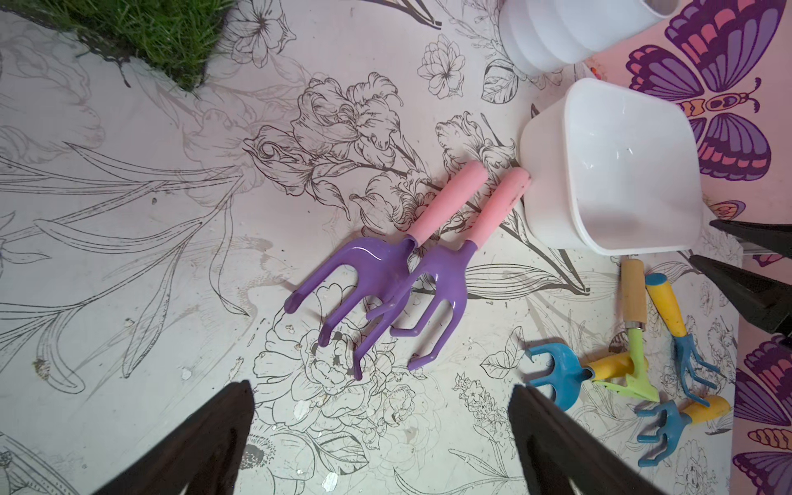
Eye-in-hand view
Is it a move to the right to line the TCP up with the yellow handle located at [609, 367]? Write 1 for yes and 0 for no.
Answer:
1
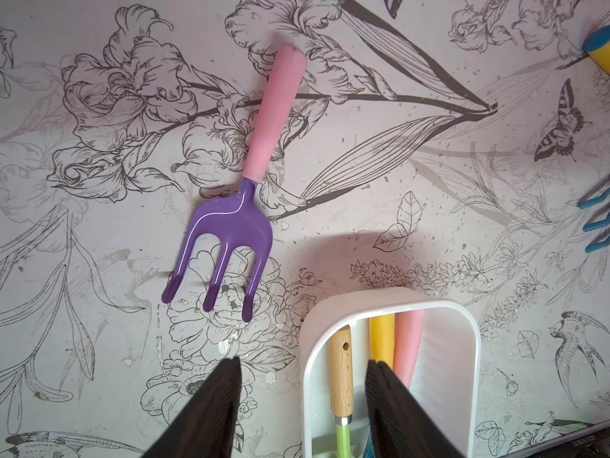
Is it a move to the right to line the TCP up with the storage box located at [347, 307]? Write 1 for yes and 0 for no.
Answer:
1
